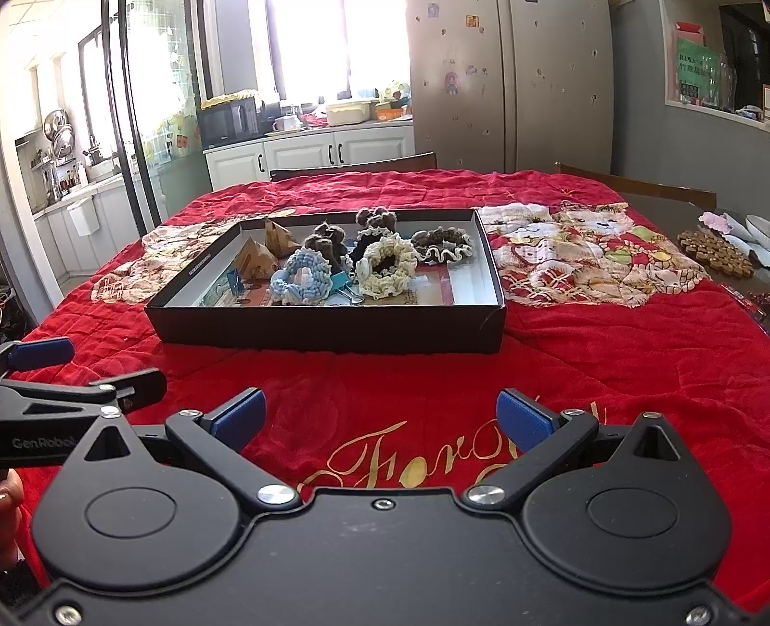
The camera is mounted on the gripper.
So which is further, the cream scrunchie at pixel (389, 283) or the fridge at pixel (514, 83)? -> fridge
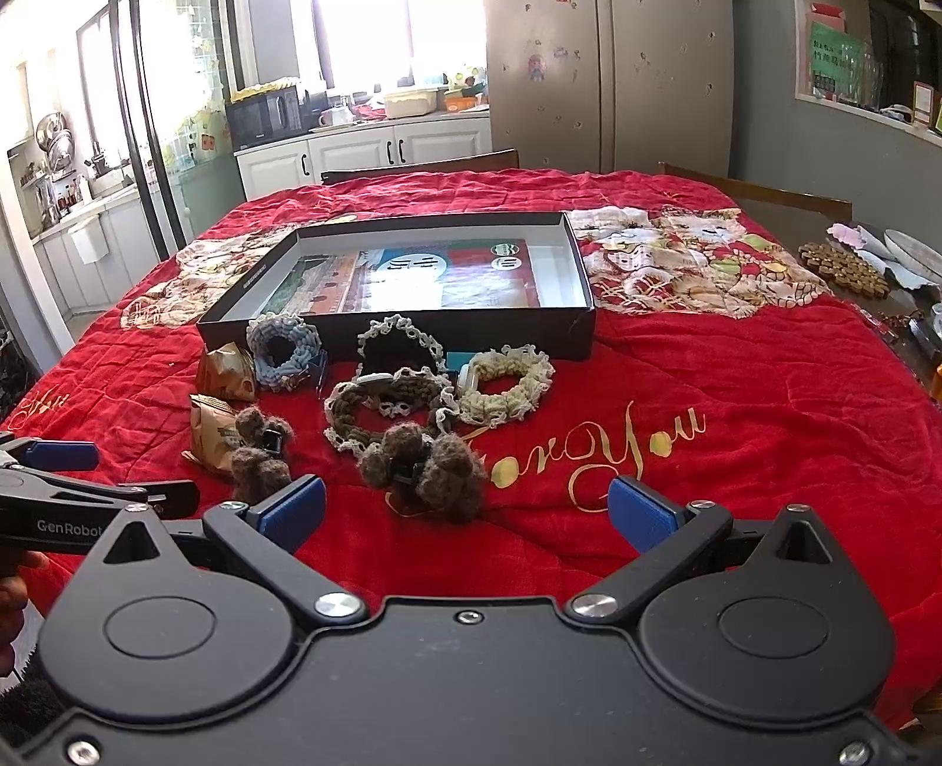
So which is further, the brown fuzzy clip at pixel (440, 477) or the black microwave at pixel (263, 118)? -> black microwave
